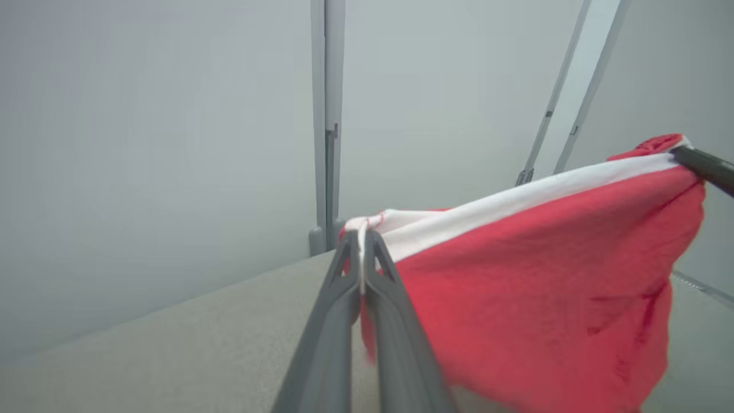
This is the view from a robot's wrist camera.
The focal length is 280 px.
### What is the distance between the camera and the spot at pixel (91, 120) in inches?
approximately 15.7 inches

### What is the distance between the camera and the spot at pixel (360, 383) in inches?
approximately 10.5 inches

### What is the distance between the camera and the spot at pixel (574, 132) in inches?
approximately 42.5 inches

### What is the distance between the camera and the spot at pixel (329, 31) in inches?
approximately 21.8 inches

### What is the distance between the camera and the spot at pixel (590, 127) in inches?
approximately 40.5 inches

### What is the distance between the camera and the spot at pixel (70, 141) in inches?
approximately 15.6 inches

